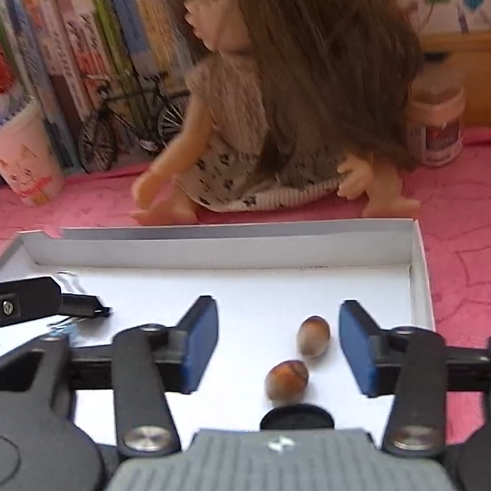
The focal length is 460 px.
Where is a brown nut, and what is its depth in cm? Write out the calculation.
Position in the image: (286, 381)
Edge pixels: (265, 381), (308, 381)
Apparent size = 308 - 265 = 43 px
Actual size: about 2.0 cm
Distance from the camera = focal length * actual size / apparent size = 460 * 2.0 / 43 = 21.4 cm
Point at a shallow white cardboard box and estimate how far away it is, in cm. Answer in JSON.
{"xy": [273, 276], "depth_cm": 28.3}
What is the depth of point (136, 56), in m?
0.437
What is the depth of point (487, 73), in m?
0.353
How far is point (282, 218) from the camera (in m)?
0.331
